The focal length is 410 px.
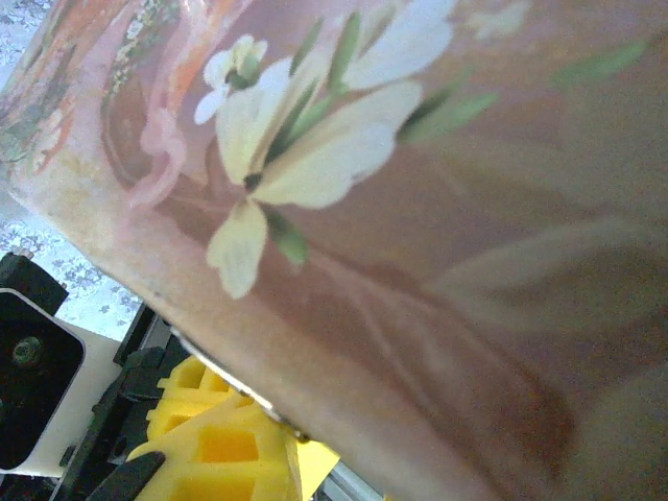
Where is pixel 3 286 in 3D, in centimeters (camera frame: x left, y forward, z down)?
(9.8, 11.9, 1.0)

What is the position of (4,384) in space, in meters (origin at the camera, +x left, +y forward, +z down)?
(0.095, 0.116, 0.038)

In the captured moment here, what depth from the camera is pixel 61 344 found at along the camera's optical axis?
0.133m

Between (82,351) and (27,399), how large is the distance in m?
0.022

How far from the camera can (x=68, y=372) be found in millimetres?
136

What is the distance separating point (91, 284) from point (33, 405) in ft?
1.751

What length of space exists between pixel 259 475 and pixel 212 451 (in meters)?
0.010

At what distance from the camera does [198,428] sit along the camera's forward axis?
0.234 feet

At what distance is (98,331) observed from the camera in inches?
24.09

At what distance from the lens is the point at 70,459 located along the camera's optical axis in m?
0.143

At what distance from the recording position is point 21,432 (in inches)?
4.82

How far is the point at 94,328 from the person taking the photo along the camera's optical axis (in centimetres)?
60.7

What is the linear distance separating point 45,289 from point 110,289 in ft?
1.747

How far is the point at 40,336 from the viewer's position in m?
0.126

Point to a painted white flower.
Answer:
[305, 140]
